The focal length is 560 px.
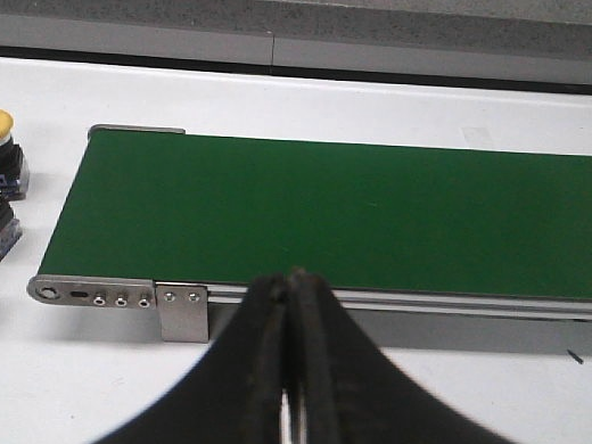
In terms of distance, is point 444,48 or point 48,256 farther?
point 444,48

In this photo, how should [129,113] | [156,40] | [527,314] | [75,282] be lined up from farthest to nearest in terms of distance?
[156,40] > [129,113] > [527,314] > [75,282]

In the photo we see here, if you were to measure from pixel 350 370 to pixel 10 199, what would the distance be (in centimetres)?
47.9

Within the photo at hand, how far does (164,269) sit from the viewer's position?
372 mm

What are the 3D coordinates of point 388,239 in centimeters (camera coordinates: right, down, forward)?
(6.7, 1.3, 40.6)

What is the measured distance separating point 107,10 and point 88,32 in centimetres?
4.1

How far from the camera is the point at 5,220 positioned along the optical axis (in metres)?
0.434

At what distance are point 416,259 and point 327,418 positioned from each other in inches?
13.06

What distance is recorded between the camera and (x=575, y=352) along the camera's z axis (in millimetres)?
440

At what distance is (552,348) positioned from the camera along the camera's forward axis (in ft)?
1.442

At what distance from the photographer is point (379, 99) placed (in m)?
0.634

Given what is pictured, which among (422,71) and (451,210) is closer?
(451,210)

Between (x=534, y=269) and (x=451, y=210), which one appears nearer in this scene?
(x=534, y=269)

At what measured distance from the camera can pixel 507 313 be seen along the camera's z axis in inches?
15.40

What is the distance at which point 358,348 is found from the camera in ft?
0.289

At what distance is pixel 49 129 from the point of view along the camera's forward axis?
0.552 meters

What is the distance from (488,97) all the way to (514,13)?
3.81 inches

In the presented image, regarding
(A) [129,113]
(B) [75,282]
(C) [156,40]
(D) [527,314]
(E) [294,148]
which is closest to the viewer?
(B) [75,282]

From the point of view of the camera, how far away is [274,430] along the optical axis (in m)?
0.077

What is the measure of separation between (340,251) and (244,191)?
3.50 inches

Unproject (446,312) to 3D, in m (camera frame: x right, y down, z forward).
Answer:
(0.103, 0.061, 0.391)

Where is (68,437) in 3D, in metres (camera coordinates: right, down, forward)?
(-0.144, 0.136, 0.364)

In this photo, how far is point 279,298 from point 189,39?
564 mm
